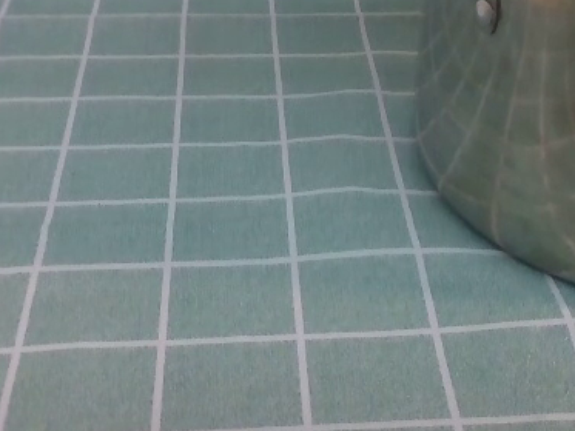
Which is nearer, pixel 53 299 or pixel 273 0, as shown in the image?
pixel 53 299

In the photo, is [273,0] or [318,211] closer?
[318,211]

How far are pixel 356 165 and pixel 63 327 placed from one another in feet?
0.500

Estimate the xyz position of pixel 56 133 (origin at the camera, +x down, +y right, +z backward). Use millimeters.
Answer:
(-39, -108, -445)

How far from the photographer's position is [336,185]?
413 millimetres

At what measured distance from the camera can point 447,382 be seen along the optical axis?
0.325 meters

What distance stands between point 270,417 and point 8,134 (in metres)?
0.208

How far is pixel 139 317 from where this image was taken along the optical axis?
0.351 metres

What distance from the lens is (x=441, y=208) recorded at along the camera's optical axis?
400 millimetres

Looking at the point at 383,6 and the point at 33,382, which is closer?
the point at 33,382

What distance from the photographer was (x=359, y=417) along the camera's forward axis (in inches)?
12.35

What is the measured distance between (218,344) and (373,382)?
0.193ft

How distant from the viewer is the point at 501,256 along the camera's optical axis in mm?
376

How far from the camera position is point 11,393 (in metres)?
0.323

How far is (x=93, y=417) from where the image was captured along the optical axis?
0.314m

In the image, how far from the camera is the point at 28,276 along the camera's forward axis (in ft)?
1.209

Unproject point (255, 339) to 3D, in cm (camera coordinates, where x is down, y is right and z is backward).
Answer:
(4.6, -1.2, -34.2)

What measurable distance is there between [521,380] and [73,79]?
0.278 meters

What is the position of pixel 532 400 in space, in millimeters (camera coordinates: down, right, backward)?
(65, 85, -319)

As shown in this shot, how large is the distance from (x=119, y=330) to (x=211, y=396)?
0.157 ft

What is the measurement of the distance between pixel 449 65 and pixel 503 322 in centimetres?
10.2
